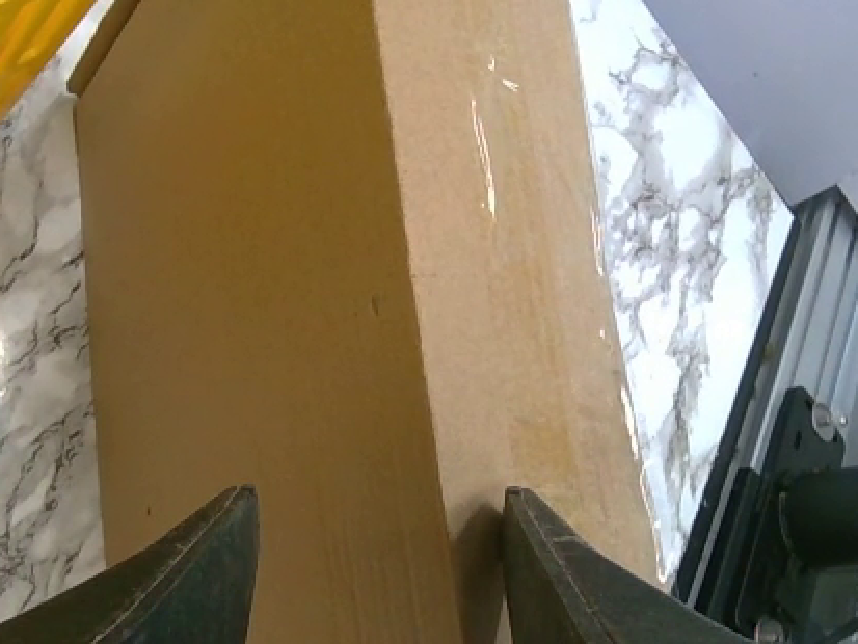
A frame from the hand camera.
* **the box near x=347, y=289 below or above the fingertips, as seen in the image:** above
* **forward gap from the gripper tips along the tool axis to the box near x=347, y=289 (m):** 0.042
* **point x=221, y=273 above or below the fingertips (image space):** above
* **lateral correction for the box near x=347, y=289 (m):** 0.006 left
